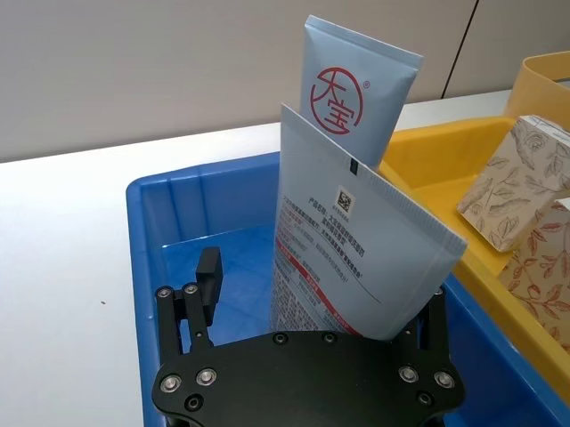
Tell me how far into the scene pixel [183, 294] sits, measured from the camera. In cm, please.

15.2

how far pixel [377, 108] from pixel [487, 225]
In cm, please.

19.6

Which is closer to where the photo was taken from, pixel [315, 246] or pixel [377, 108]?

pixel [315, 246]

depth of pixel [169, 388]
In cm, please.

10.4

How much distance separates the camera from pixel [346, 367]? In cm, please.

11.1

